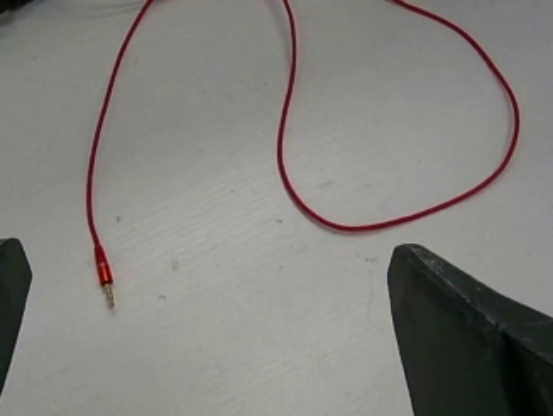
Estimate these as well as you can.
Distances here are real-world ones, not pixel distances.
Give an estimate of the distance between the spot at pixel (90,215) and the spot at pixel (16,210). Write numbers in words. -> five centimetres
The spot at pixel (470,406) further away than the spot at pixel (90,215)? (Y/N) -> N
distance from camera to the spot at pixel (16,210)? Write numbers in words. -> thirty-nine centimetres
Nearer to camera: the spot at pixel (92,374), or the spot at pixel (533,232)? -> the spot at pixel (92,374)
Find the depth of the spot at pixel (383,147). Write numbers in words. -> forty-two centimetres
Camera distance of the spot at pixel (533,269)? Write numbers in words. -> thirty-nine centimetres
